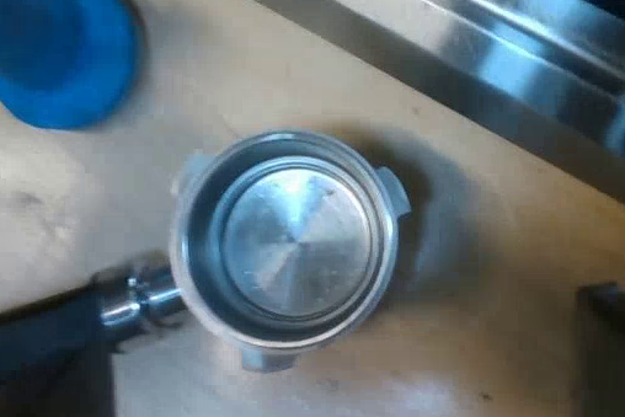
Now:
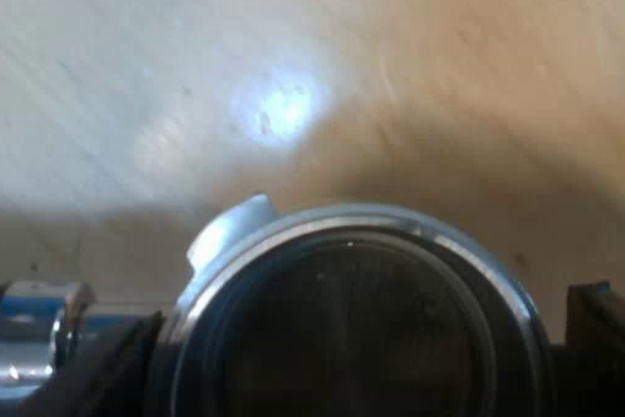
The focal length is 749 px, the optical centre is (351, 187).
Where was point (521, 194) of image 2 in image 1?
[505, 337]
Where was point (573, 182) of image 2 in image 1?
[544, 325]
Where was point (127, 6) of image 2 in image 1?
hidden
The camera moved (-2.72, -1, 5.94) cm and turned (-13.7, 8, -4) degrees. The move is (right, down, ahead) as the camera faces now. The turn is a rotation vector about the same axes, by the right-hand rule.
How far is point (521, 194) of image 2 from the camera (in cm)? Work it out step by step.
In image 1: (505, 337)
Lens distortion: small
Without the rotation = (505, 337) rotated by (13.7, -8, 4) degrees = (392, 161)
Disparity in x = 392 - 521 = -129 px
Pixels from centre = 392 - 351 = 41 px
Depth = (focal length * move right - pixels from centre * move ahead) / disparity = (749 * (-2.72) - 41 * 5.94) / (-129) = (-2037.28 - 243.54) / (-129) = -2280.82 / (-129) = 17.7 cm
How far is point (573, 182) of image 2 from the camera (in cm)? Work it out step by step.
In image 1: (544, 325)
Lens distortion: small
Without the rotation = (544, 325) rotated by (13.7, -8, 4) degrees = (430, 152)
Disparity in x = 430 - 573 = -143 px
Pixels from centre = 430 - 351 = 79 px
Depth = (focal length * move right - pixels from centre * move ahead) / disparity = (749 * (-2.72) - 79 * 5.94) / (-143) = (-2037.28 - 469.26) / (-143) = -2506.54 / (-143) = 17.5 cm
